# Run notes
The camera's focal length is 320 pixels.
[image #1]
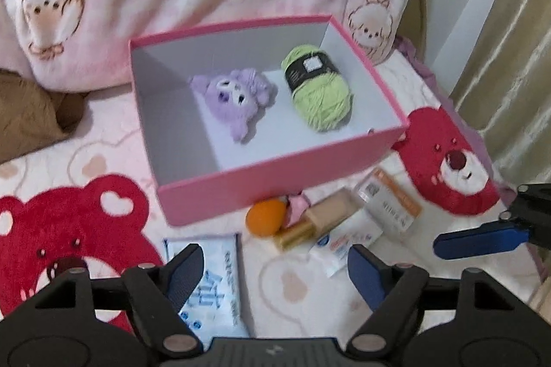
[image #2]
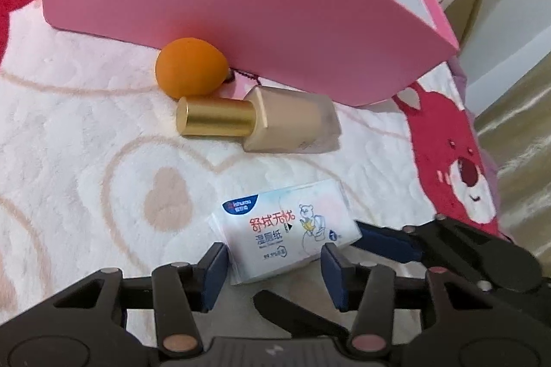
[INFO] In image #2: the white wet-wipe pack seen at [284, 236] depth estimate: 16.4 cm.
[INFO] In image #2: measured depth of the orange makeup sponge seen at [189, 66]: 17.4 cm.
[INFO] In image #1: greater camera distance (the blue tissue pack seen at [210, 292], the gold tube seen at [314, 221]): The gold tube.
